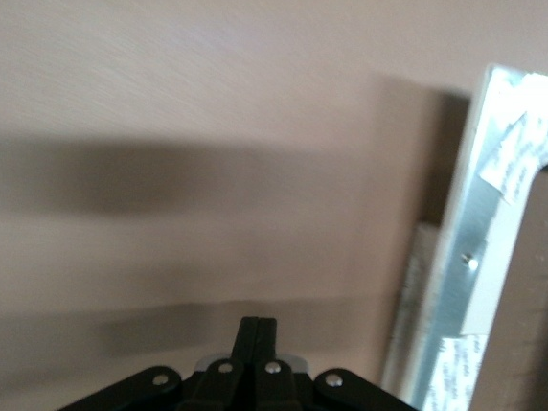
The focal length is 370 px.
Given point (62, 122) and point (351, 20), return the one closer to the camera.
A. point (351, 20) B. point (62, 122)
B.
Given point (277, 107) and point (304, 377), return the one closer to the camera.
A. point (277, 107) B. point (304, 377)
B.
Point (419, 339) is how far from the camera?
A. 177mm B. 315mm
A.
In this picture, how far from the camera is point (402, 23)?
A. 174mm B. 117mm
A.
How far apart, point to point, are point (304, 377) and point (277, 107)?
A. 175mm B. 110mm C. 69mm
B.
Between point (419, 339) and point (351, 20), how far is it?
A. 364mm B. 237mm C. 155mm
C.
